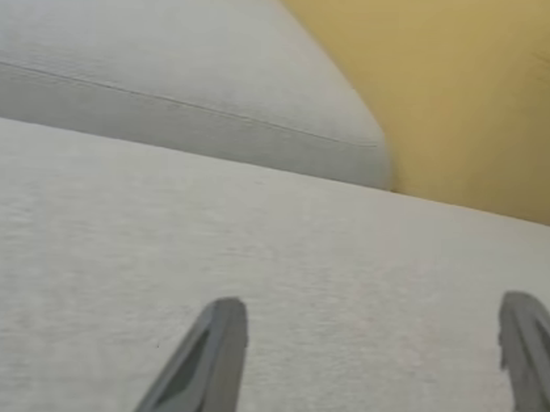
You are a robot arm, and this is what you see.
### Of the spot at (122, 172) and the spot at (494, 120), is the latter farther from the camera? (yes/no)
yes

### Report the depth value at the spot at (171, 392). Use metres. Reply in plain English.
It's roughly 0.086 m from the lens.

### What's the depth of the spot at (525, 232) in this frame (metres)? Reply in plain English.
Roughly 0.491 m.

### Quick one: depth of the spot at (19, 406) (metres)? Reply in plain English.
Looks like 0.189 m.

### What distance separates the spot at (318, 8) from the camera (metres)? Reply in plain English.
I'd say 0.952 m.

### Depth to the spot at (204, 400), please. Use metres. Reply in plain English.
Somewhere near 0.083 m.

